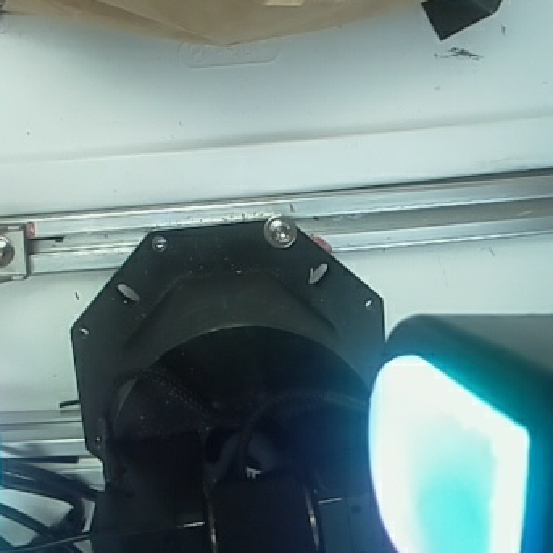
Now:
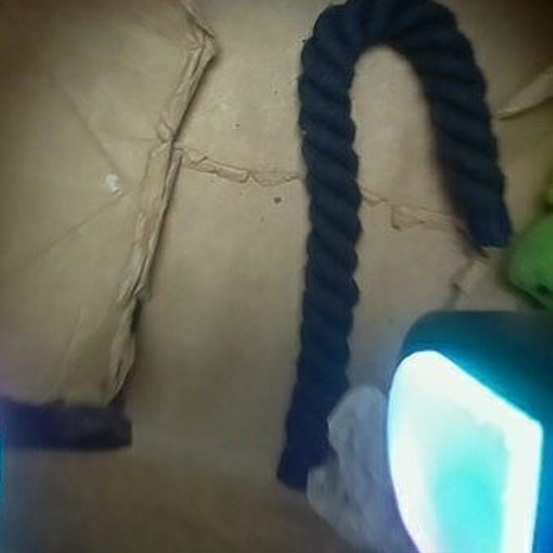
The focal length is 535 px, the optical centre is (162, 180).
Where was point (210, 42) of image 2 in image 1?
out of view
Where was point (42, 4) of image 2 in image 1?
out of view
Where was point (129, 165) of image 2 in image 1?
out of view
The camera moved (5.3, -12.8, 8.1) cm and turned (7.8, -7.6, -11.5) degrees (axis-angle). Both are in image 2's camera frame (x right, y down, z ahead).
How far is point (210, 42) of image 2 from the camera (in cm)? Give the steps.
Match in image 1: out of view, so can't triangulate
Depth ~ 18.3 cm
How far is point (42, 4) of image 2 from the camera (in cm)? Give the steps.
Match in image 1: out of view, so can't triangulate
Depth ~ 19.3 cm
